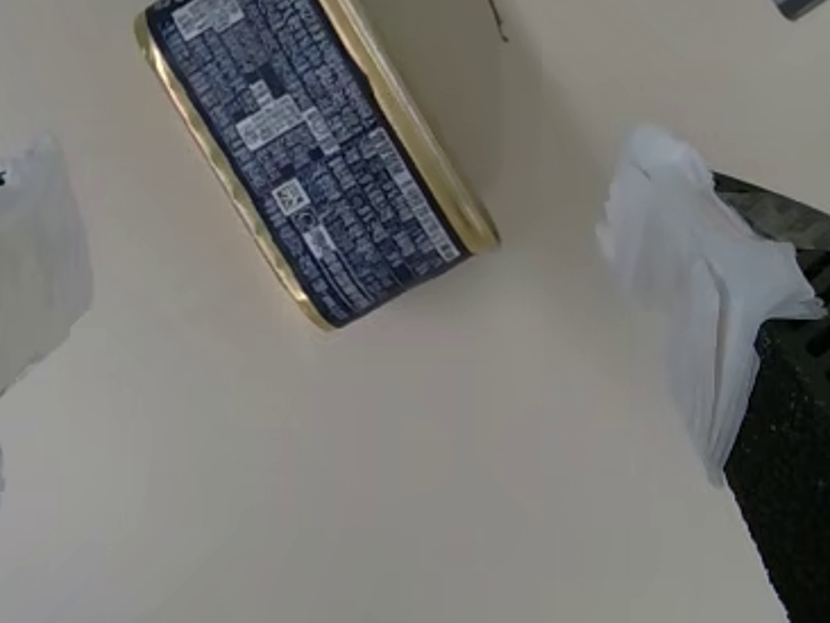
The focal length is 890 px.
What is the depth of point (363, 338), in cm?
27.0
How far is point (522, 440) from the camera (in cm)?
27.4
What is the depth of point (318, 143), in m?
0.211
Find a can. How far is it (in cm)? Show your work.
Location: (359, 211)
Opposite edges: (218, 177), (395, 75)
Size in pixels = √((395 − 218)² + (177 − 75)²) = 204 px
Actual size ≈ 5.0 cm
Distance from the camera = focal length × actual size ÷ size in pixels = 890 × 5.0 ÷ 204 = 21.8 cm
